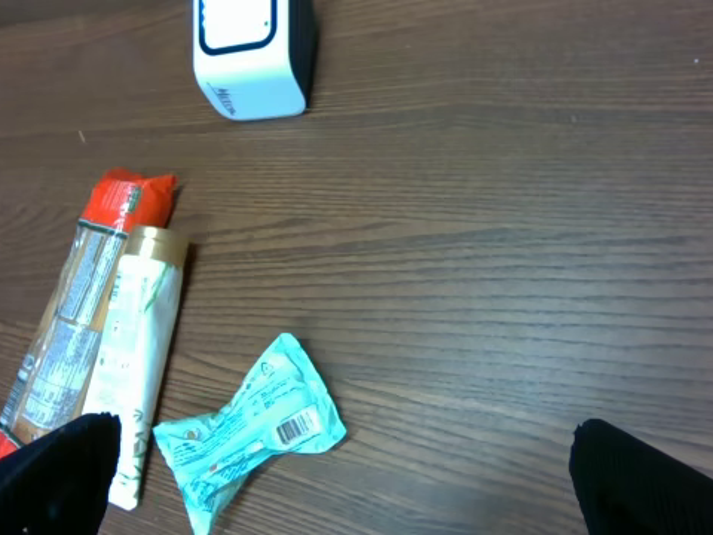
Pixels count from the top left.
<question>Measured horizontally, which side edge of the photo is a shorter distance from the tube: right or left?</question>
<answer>left</answer>
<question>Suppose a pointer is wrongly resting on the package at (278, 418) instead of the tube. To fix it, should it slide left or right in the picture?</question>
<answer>left</answer>
